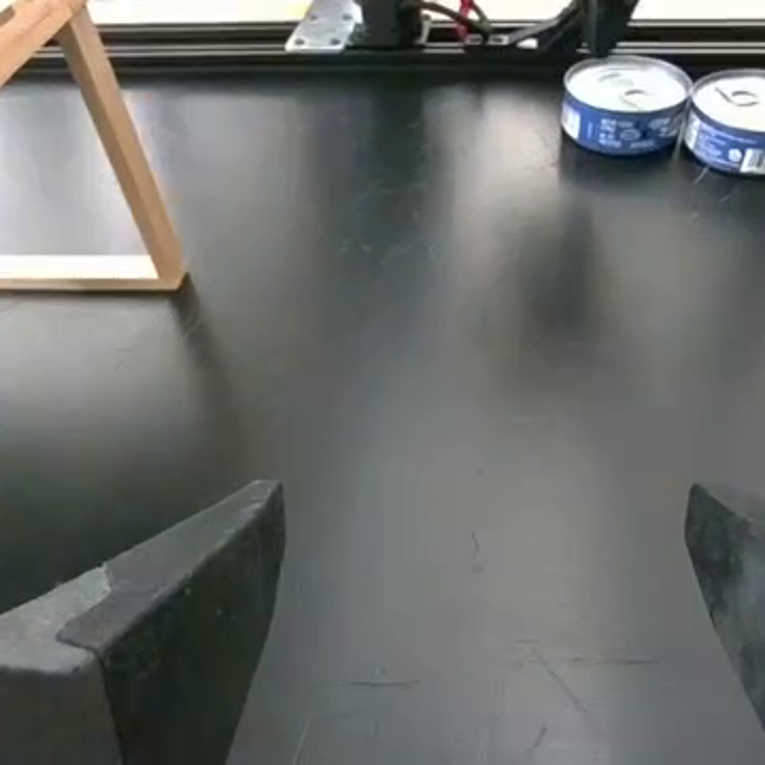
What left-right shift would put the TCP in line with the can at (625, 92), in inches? Something like 4.9 inches right.
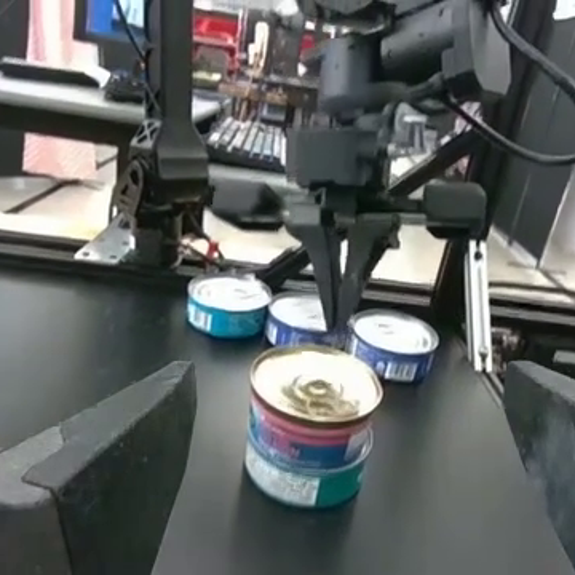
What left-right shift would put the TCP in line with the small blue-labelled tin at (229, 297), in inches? Something like 3.6 inches left.
